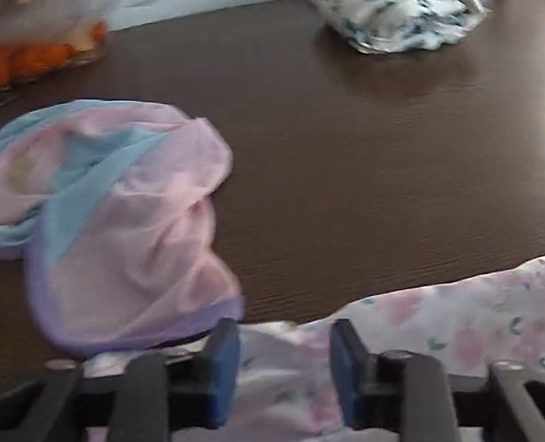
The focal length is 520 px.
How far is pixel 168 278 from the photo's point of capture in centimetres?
26.0

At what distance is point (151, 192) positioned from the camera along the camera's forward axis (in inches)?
11.97

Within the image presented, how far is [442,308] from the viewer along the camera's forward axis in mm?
206

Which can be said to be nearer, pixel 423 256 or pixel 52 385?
pixel 52 385

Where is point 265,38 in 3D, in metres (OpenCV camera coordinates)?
(-0.009, -0.201, 0.546)

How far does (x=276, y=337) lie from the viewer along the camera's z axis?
210 millimetres

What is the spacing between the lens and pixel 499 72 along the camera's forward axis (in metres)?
0.433

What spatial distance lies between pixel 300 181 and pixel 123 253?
123mm

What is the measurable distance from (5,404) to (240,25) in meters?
0.573

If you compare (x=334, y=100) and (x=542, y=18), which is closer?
(x=334, y=100)

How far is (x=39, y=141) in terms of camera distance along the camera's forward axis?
35.2cm

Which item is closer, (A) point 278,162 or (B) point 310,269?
(B) point 310,269

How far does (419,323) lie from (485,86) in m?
0.293

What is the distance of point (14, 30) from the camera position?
1.481 feet

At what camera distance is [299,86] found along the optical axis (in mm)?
441

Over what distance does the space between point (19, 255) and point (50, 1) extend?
0.290m

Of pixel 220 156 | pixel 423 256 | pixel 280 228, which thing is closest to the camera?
pixel 423 256

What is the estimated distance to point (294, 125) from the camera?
390 mm

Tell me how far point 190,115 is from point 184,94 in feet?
0.144

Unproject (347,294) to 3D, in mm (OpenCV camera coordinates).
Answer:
(37, 37, 256)

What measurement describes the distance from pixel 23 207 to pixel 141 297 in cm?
12.5

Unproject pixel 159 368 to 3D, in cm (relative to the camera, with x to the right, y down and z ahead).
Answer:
(-2.2, 2.9, 9.8)

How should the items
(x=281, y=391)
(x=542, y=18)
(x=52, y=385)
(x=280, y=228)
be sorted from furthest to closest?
(x=542, y=18), (x=280, y=228), (x=281, y=391), (x=52, y=385)
